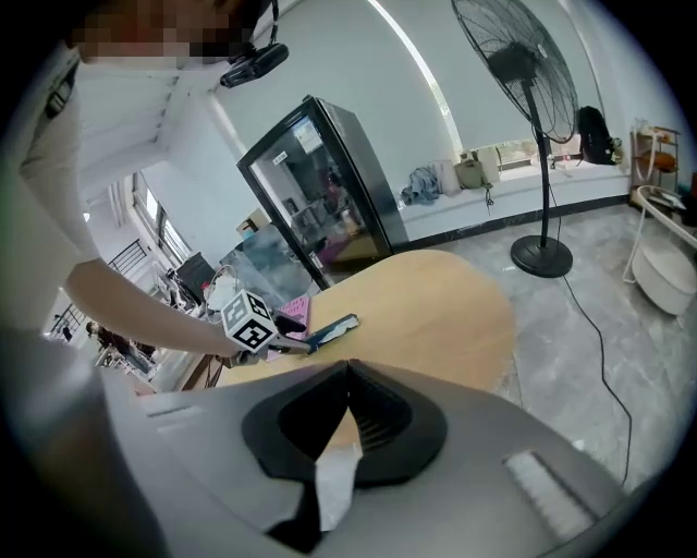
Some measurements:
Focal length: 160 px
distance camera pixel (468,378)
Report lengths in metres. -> approximately 0.21 m
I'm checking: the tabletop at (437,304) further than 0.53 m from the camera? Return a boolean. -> false
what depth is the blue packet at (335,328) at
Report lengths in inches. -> approximately 16 in
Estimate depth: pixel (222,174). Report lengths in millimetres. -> approximately 1318 mm
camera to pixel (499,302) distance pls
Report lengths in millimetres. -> approximately 265 mm
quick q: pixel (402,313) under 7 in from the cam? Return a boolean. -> false
